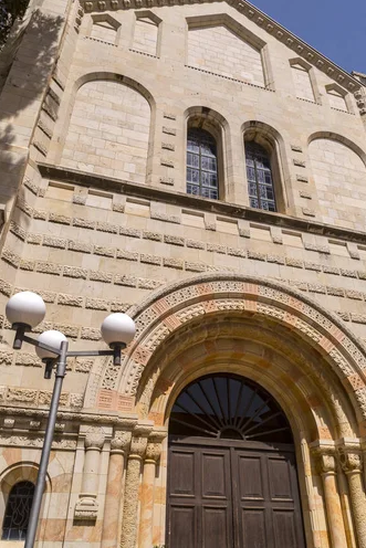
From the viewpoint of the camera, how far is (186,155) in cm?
1127

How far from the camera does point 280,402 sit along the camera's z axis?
9302 millimetres

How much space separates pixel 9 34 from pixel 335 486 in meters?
13.1

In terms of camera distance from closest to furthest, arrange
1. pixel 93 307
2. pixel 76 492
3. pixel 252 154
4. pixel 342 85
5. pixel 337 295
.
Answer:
pixel 76 492, pixel 93 307, pixel 337 295, pixel 252 154, pixel 342 85

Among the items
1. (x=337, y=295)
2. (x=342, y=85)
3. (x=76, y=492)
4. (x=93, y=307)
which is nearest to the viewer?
(x=76, y=492)

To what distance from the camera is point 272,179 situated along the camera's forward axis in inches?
476

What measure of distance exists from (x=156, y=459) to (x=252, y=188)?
7209mm

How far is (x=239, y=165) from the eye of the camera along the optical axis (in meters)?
11.3

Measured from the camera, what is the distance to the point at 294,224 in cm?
1037

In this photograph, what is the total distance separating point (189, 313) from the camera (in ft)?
27.3

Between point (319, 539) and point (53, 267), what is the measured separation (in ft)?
22.4

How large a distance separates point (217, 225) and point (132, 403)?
4386mm

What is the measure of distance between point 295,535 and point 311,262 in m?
5.47

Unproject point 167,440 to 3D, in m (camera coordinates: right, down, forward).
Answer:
(-0.29, 3.08, 8.15)

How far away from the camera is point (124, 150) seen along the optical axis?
10.5 meters

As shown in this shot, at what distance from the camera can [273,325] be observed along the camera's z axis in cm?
906

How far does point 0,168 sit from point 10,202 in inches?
32.4

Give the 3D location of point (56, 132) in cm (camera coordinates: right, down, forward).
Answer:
(-285, -321, 994)

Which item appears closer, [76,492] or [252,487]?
[76,492]

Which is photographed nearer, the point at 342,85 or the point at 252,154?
the point at 252,154

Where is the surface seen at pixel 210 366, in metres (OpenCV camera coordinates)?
(0.57, 1.90, 9.08)

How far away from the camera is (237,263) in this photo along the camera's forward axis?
928cm

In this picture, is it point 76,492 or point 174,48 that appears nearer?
point 76,492
